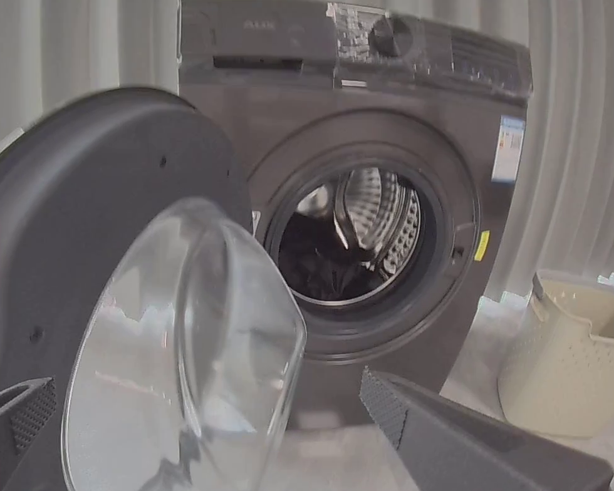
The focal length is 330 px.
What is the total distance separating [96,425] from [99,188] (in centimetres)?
13.6

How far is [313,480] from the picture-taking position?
0.616 m

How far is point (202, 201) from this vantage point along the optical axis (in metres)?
0.261

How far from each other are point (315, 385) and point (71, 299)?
606 millimetres

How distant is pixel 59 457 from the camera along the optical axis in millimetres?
124

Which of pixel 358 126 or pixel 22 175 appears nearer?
pixel 22 175

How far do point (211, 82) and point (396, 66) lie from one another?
261 mm

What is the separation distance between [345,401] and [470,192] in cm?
48.2

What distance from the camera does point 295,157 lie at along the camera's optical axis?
1.519ft

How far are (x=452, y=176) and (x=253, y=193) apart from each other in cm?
33.2

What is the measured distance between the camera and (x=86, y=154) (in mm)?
121

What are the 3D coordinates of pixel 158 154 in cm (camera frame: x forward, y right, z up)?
(18.2, -8.9, 5.7)

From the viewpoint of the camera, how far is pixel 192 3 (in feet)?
1.123

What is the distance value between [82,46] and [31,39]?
0.140m

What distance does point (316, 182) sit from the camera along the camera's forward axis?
0.487 m

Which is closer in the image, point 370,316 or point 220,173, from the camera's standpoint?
point 220,173

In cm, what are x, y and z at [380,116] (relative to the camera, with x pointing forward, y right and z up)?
(46.7, 11.4, 18.4)

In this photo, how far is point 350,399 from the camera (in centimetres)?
70.2

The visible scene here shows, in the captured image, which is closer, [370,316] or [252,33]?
[252,33]

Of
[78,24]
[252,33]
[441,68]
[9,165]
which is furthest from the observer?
[78,24]

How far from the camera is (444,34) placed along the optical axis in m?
0.442

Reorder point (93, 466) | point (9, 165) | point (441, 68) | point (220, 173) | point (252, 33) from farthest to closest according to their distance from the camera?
point (441, 68) > point (252, 33) > point (220, 173) > point (93, 466) > point (9, 165)

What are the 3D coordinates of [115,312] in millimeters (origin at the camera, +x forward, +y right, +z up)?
(157, -102, -39)
